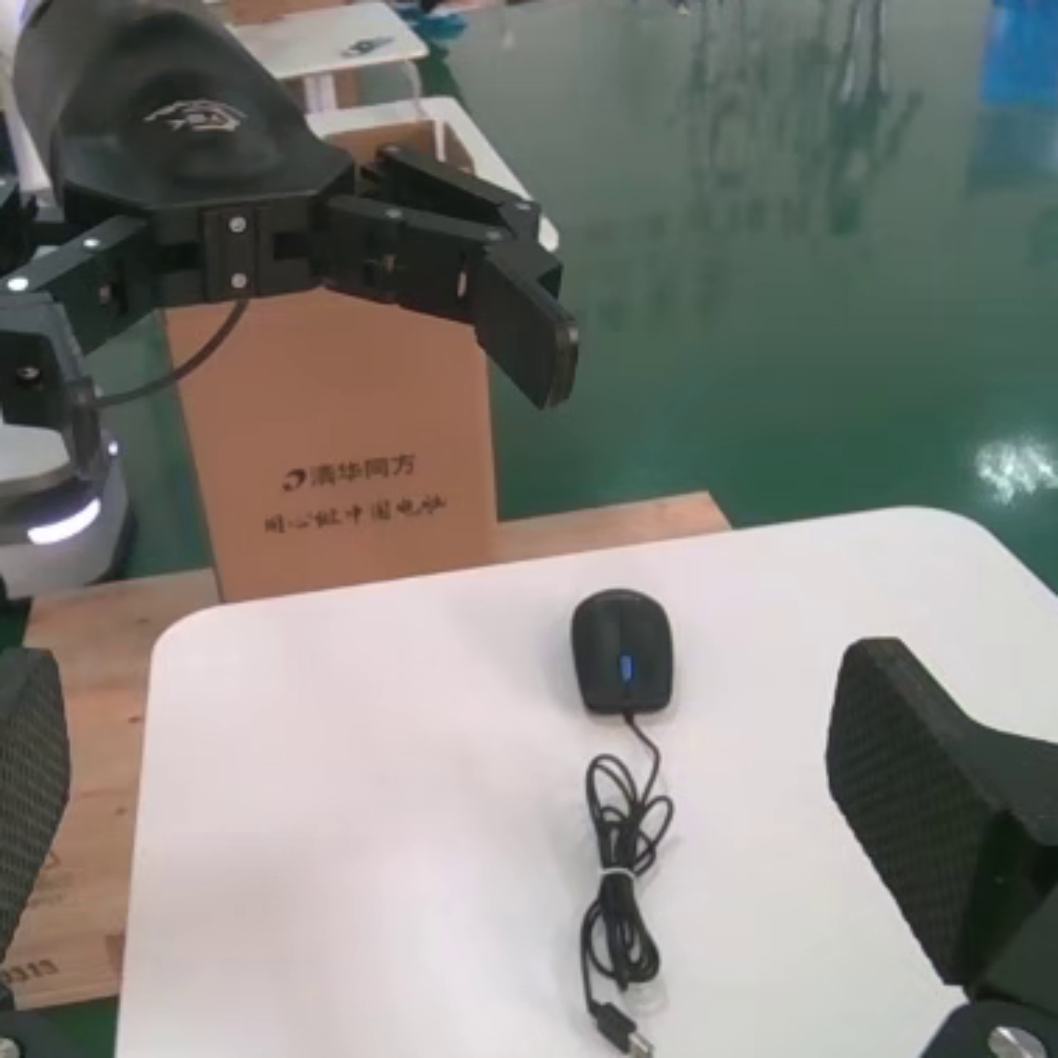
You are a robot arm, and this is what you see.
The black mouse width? 5.8 cm
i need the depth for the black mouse 73.8 cm
